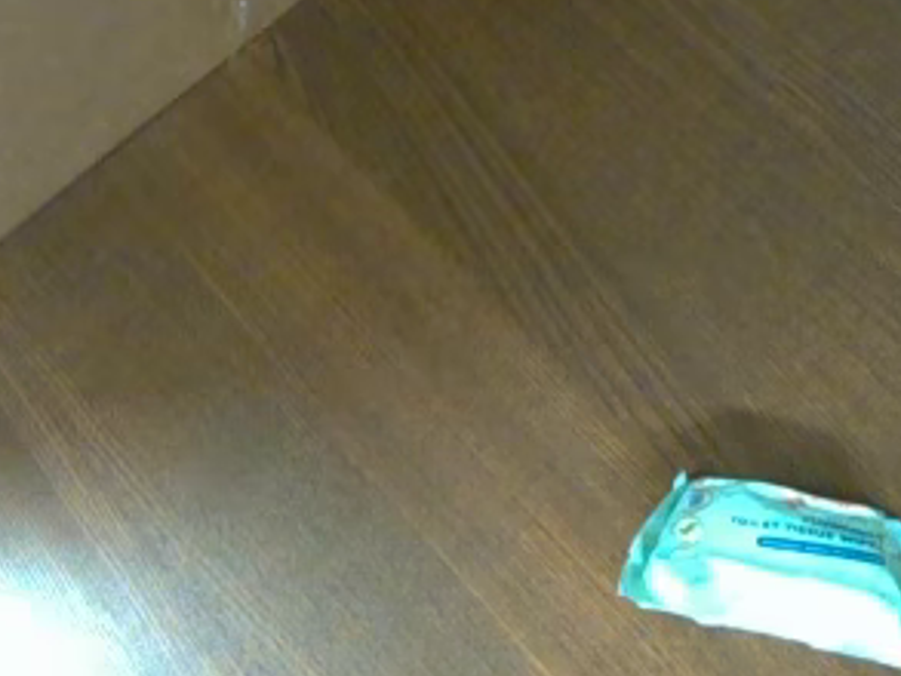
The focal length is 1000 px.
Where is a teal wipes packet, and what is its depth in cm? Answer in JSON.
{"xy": [773, 560], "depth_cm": 39.0}
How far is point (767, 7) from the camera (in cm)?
52.0
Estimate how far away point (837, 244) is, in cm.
47.8
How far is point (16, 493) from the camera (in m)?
0.483
